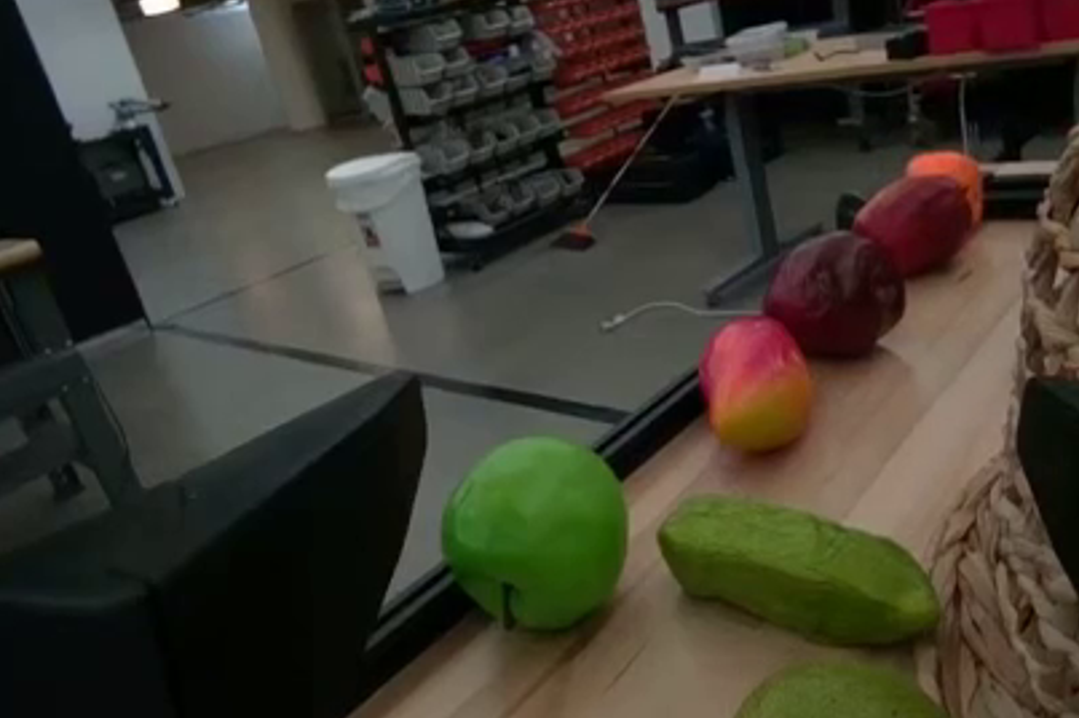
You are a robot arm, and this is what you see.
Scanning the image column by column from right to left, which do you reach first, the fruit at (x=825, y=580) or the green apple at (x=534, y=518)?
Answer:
the fruit
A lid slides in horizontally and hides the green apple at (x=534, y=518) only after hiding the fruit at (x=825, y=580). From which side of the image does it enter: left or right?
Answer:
right
